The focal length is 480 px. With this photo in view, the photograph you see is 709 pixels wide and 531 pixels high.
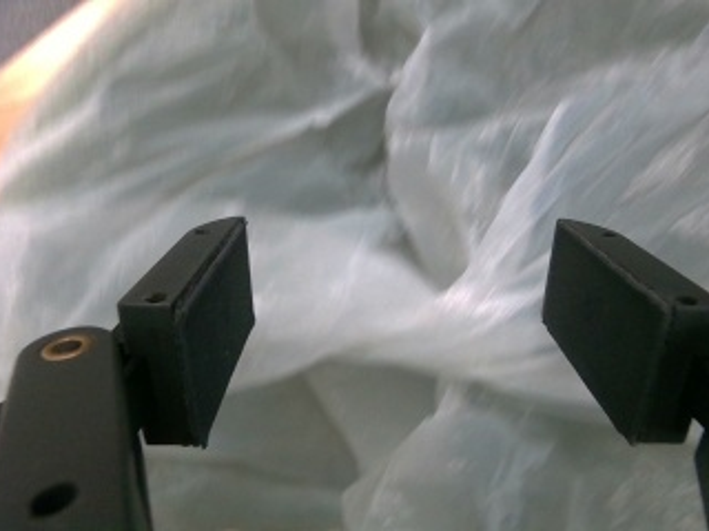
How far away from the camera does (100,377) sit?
0.067 meters

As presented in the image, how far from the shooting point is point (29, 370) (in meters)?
0.069

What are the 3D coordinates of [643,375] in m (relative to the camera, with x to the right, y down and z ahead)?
(0.049, 0.018, 0.078)

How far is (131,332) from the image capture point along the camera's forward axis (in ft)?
0.248

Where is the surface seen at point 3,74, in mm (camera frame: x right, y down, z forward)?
(-278, -152, 388)

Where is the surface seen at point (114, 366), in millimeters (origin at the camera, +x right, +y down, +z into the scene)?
(-34, 14, 69)

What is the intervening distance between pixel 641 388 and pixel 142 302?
8.3 cm

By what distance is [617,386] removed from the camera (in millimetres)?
86

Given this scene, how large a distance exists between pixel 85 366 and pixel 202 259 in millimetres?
28

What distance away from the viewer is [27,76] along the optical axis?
0.387 m

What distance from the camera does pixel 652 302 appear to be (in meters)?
0.076

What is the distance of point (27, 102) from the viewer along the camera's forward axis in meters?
0.378

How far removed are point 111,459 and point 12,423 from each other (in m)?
0.016

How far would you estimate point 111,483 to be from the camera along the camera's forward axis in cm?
5.1

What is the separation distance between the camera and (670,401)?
7.7 cm

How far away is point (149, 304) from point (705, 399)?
8.8cm
